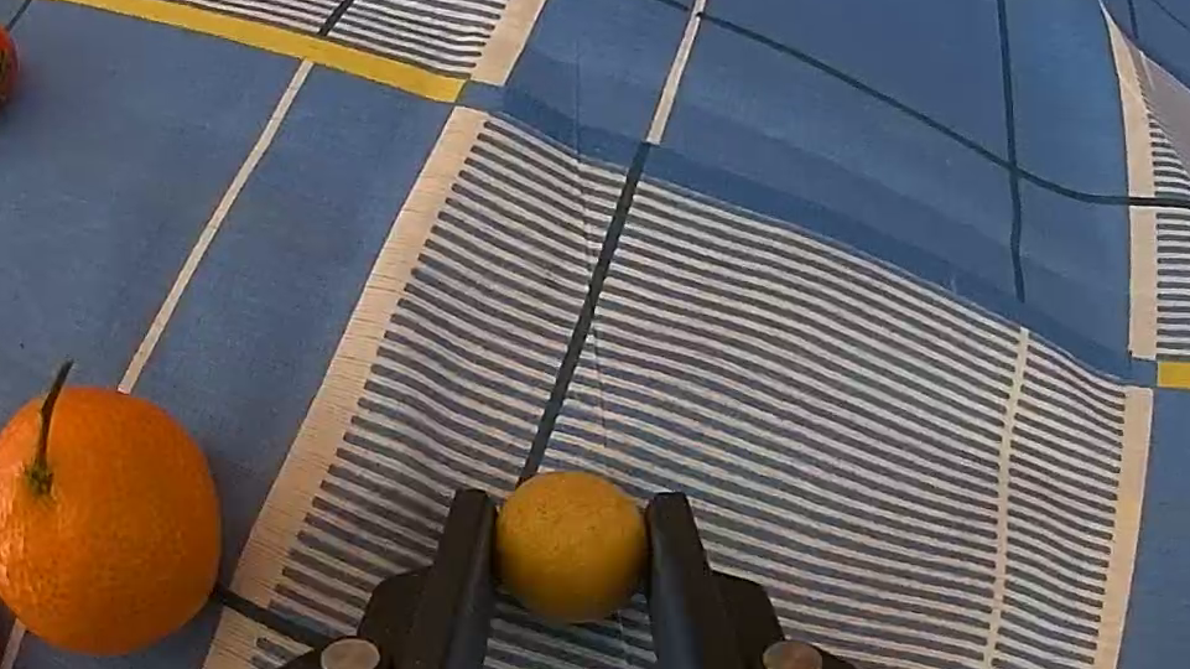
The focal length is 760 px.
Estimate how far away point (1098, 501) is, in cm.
13.8
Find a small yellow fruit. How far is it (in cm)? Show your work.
Position in the image: (567, 533)
Endpoints: (570, 472), (570, 622)
Span in the image = 622 - 472 = 150 px
Actual span ~ 2.3 cm
Depth = focal length * actual span / span in the image = 760 * 2.3 / 150 = 11.7 cm
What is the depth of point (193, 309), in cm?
13.1
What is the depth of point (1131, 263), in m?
0.158
